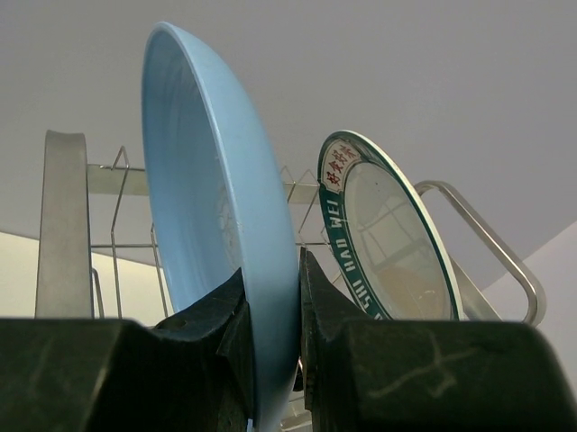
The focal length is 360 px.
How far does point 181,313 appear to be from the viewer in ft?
0.268

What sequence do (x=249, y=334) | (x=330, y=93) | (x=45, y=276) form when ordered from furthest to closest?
1. (x=330, y=93)
2. (x=45, y=276)
3. (x=249, y=334)

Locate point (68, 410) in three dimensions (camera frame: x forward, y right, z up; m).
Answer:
(0.029, -0.019, -0.016)

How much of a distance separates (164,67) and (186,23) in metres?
0.245

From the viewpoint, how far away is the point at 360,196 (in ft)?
0.985

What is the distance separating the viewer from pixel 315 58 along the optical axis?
42.6cm

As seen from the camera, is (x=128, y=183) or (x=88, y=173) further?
(x=128, y=183)

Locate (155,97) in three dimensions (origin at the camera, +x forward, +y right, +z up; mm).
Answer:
(213, -85, 71)

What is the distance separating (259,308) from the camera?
0.316 feet

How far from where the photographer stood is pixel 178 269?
0.252 metres

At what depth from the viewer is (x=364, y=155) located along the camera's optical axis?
0.811ft

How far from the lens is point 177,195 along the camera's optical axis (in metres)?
0.248

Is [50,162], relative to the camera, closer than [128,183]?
Yes

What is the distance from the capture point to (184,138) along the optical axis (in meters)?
0.224

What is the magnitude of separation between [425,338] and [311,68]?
446 millimetres

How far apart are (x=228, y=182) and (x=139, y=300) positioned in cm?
57.0

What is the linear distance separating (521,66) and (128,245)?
64.4 centimetres
